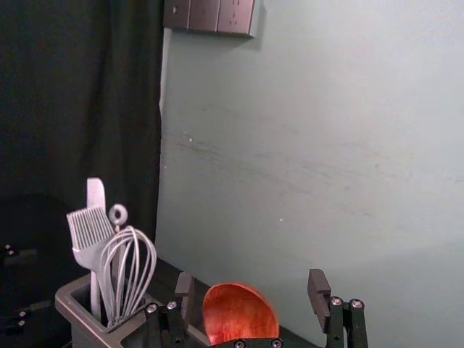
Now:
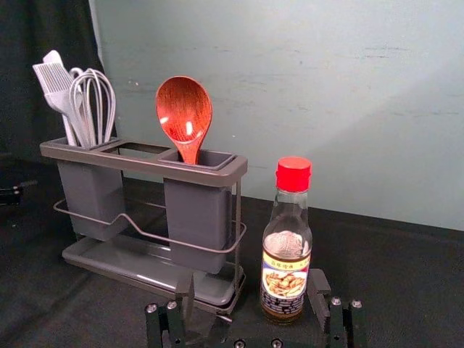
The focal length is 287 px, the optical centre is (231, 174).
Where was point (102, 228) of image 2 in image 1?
out of view
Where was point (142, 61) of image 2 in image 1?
[201, 119]
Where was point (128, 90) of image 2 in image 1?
[180, 144]
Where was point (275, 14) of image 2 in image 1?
[358, 108]
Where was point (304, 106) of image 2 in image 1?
[371, 213]
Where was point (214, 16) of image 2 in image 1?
[288, 94]
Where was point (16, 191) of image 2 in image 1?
[21, 320]
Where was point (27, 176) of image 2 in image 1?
[58, 231]
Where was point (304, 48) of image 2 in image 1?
[385, 151]
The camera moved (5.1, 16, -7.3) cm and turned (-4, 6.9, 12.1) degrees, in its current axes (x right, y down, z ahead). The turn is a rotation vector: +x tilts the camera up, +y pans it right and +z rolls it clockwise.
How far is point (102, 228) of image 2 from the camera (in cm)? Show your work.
In image 1: out of view, so can't triangulate
Depth by eye ≈ 34.0 cm
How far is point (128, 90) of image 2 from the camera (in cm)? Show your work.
In image 1: (180, 144)
Lens distortion: small
Without the rotation = (180, 144) rotated by (4, -6.9, -12.1) degrees = (135, 138)
Shift in y = 138 - 90 = 48 px
Pixels from centre = 138 - 174 = -36 px
Depth = (focal length * move down - pixels from centre * move ahead) / shift = (287 * 16 - (-36) * (-7.3)) / 48 = (4592 - 262.8) / 48 = 4329.2 / 48 = 90.2 cm
